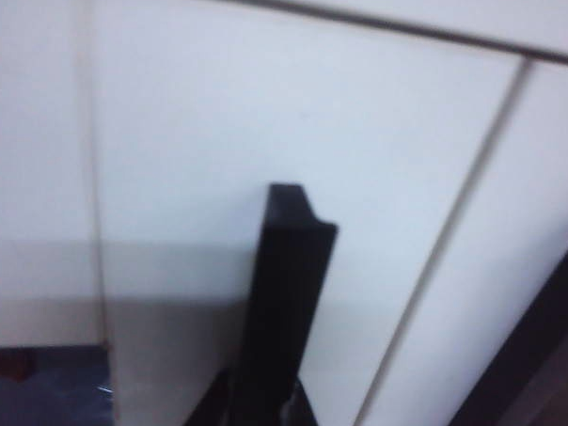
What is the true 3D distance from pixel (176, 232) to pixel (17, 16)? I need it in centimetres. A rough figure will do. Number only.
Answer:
4
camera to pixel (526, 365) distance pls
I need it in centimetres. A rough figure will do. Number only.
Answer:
11
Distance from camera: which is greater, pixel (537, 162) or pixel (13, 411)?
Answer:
pixel (13, 411)
